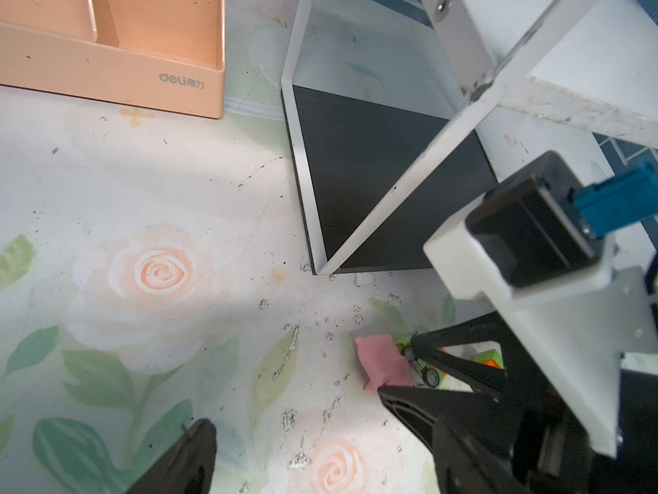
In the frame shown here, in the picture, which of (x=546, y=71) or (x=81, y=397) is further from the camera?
(x=81, y=397)

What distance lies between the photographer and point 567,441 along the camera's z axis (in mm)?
101

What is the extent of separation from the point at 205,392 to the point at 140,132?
0.192 metres

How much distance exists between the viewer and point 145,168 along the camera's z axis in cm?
21.2

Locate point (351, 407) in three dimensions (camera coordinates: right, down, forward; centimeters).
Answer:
(1.7, 11.2, 19.9)

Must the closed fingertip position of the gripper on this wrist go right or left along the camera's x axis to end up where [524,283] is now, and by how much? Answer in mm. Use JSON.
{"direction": "right", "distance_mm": 62}

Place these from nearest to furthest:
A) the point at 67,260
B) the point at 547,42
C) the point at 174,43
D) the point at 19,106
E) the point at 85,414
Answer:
the point at 547,42
the point at 85,414
the point at 67,260
the point at 19,106
the point at 174,43

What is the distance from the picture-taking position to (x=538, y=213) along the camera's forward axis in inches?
3.18

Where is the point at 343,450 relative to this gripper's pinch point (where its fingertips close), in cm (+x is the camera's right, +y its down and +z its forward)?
(1.2, 7.7, 9.4)

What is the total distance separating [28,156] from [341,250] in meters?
0.218

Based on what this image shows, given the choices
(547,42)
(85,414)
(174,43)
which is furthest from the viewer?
(174,43)

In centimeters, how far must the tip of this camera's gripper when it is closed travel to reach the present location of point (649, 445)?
11.4

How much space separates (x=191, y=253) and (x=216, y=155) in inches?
3.44

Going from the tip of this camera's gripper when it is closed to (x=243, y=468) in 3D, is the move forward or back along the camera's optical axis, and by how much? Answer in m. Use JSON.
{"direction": "forward", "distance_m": 0.069}

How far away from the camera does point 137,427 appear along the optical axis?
0.150 m

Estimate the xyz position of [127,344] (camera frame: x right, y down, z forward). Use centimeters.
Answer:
(-12.4, 5.6, 16.4)

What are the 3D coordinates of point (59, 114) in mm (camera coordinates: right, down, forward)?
(-197, -90, 204)

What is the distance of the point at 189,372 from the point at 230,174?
148mm

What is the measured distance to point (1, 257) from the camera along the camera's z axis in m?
0.158

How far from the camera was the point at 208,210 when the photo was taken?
218mm

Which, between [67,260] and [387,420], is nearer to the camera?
[67,260]

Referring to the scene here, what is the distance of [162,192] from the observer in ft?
0.688

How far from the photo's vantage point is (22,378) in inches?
5.55

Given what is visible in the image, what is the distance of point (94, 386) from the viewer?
150 millimetres

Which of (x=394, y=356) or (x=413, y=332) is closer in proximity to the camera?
(x=394, y=356)

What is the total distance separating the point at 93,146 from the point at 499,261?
26.5cm

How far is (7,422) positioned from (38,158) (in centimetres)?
15.3
